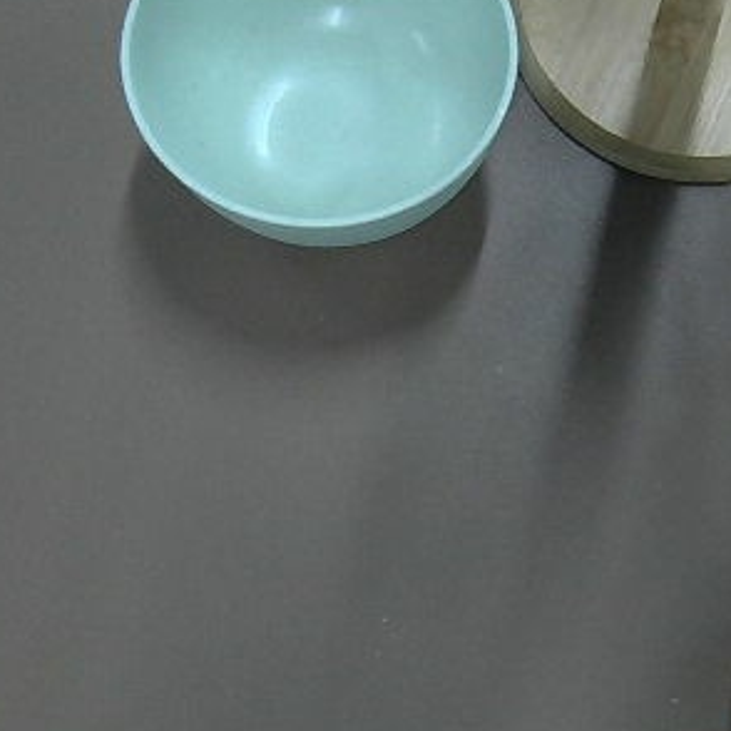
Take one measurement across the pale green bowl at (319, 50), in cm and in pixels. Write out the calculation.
Real size ≈ 13.2 cm
Edges: (123, 74), (515, 74)
Size in pixels = 515 - 123 = 392 px
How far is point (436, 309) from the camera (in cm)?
43.2
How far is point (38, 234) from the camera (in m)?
0.432
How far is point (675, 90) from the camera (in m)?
0.444
